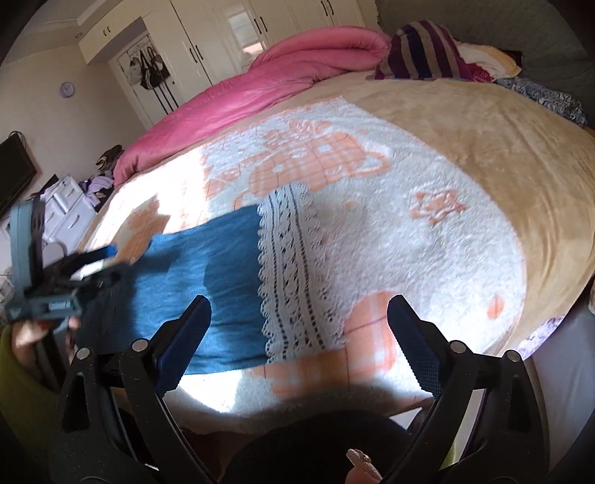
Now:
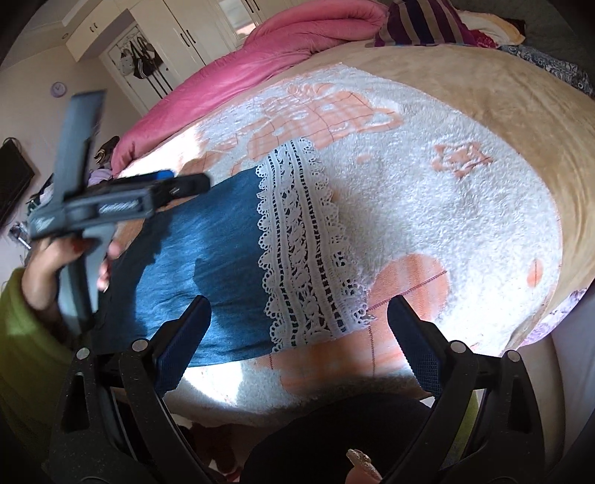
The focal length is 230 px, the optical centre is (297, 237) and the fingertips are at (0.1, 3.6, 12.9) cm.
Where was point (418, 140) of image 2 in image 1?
[401, 188]
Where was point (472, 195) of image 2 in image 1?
[441, 241]
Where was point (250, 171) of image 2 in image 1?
[251, 208]
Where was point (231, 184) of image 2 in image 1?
[234, 219]
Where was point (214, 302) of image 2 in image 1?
[218, 320]
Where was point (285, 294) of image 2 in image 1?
[279, 318]
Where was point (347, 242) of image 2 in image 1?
[330, 280]
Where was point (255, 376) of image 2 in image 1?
[250, 384]
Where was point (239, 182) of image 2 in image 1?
[241, 218]
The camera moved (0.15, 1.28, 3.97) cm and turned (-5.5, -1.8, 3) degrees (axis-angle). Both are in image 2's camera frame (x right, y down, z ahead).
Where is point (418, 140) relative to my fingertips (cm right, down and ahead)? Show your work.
In image 1: (401, 188)
Lens distortion: too large to triangulate
Depth ≈ 20.5 cm
Right of the camera ≈ 13.0 cm
Down from the camera ≈ -10.3 cm
Offset = (right, down, depth) - fingertips = (13.0, -10.3, 20.5) - (0.1, 3.6, 12.9) = (12.9, -13.9, 7.6) cm
If I closed now, would that point be between the fingertips? no
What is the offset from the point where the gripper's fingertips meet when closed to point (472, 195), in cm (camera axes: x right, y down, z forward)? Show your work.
In image 1: (441, 241)
Lens distortion: too large to triangulate
Depth ≈ 14.4 cm
Right of the camera ≈ 14.2 cm
Down from the camera ≈ -3.4 cm
Offset = (right, down, depth) - fingertips = (14.2, -3.4, 14.4) - (0.1, 3.6, 12.9) = (14.1, -7.0, 1.5) cm
If I closed now, would that point be between the fingertips? no
